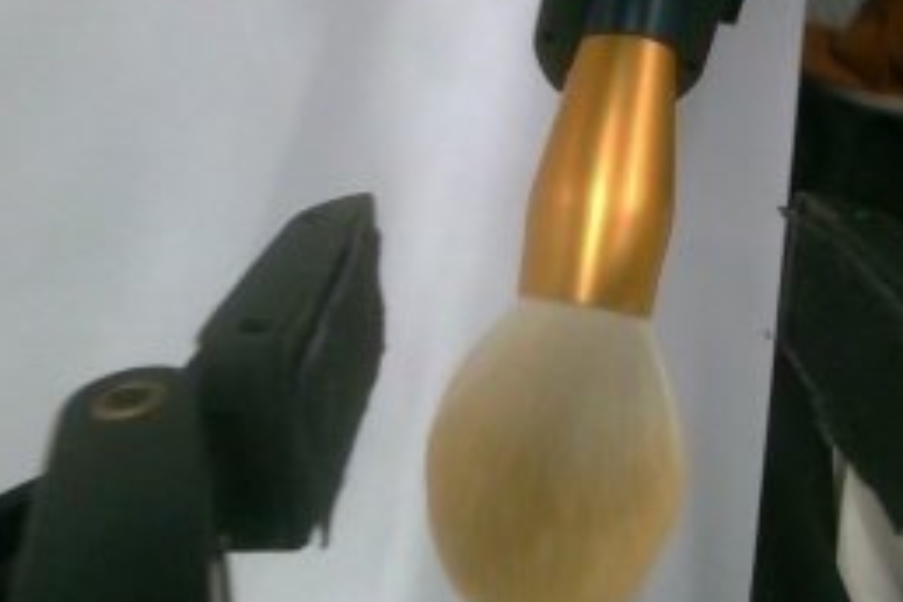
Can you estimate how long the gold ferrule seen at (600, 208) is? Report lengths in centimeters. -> 4.6 cm
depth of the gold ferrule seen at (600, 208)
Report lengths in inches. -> 4.8 in
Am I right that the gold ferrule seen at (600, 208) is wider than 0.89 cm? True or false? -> true
